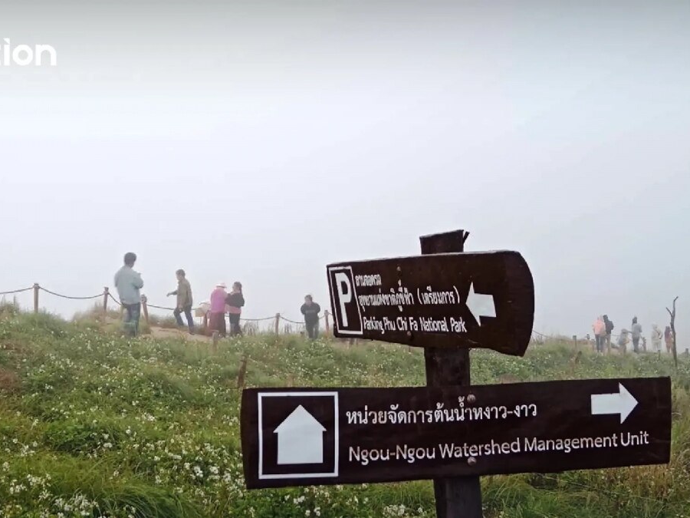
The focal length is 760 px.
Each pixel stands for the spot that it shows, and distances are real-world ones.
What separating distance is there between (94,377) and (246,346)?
226 inches

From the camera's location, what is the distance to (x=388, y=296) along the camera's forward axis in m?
3.40

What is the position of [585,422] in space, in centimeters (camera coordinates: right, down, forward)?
(95, 65, 306)

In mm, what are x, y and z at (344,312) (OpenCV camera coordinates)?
(-3, 270, 3807)

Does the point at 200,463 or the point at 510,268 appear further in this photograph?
the point at 200,463

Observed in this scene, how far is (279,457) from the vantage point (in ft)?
8.93

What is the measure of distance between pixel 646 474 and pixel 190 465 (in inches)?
157

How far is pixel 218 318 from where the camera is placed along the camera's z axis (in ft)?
58.6

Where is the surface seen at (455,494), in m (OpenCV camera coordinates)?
(0.44, 0.94, 3.05)

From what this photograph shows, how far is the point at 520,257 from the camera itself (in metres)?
2.79

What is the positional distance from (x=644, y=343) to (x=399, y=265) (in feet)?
76.0

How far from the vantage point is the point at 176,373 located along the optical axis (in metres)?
11.2

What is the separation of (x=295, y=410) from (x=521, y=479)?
14.9 feet

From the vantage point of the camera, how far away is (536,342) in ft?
70.1

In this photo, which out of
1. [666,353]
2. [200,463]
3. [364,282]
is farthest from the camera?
[666,353]

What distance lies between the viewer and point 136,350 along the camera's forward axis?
1280cm

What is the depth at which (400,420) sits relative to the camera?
9.43 feet

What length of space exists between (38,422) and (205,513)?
304 cm

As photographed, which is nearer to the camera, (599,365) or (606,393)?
(606,393)

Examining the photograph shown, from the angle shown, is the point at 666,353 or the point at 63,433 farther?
the point at 666,353

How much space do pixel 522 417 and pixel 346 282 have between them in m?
1.13

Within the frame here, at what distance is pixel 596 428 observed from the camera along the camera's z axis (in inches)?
121

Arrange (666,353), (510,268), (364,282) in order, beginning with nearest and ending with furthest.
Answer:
(510,268), (364,282), (666,353)
